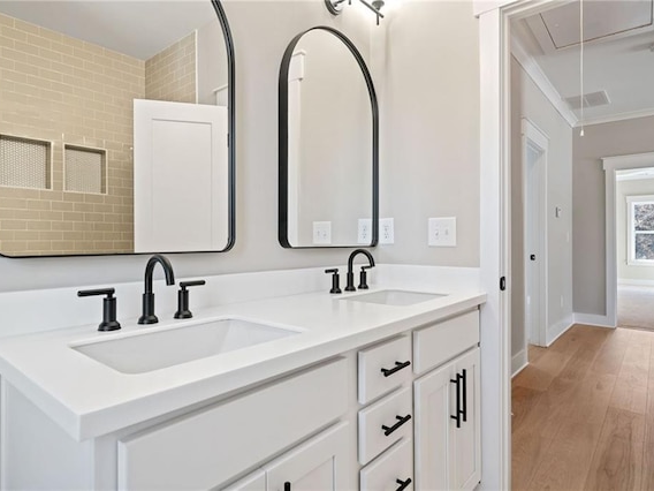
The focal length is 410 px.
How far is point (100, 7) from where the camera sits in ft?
3.49

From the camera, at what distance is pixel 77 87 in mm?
996

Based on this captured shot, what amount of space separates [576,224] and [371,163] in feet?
14.3

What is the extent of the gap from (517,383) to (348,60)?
2601mm

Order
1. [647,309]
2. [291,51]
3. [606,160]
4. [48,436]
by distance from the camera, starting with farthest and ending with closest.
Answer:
[647,309], [606,160], [291,51], [48,436]

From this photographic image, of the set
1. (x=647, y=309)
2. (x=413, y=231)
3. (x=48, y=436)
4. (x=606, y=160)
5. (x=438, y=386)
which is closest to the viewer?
(x=48, y=436)

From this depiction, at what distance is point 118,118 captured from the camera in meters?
1.07

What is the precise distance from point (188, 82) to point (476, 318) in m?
1.31

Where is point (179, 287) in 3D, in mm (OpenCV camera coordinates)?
(-431, 123, 1178)

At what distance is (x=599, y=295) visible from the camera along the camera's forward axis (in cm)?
497

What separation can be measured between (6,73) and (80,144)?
197 millimetres

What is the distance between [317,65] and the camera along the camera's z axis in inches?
67.3

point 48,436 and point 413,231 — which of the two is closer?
point 48,436

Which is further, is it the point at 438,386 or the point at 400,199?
the point at 400,199

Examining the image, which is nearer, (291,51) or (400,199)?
(291,51)

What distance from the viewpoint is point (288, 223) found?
1557 mm

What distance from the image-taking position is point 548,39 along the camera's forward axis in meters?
3.02

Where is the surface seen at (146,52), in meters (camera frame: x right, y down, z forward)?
(-0.51, -0.54, 1.14)

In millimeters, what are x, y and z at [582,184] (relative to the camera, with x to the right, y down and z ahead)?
(3194, -757, 5158)

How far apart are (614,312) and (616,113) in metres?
2.33

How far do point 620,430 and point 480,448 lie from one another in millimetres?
1284

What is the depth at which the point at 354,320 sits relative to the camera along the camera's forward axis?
1.06 m

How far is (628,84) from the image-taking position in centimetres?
394
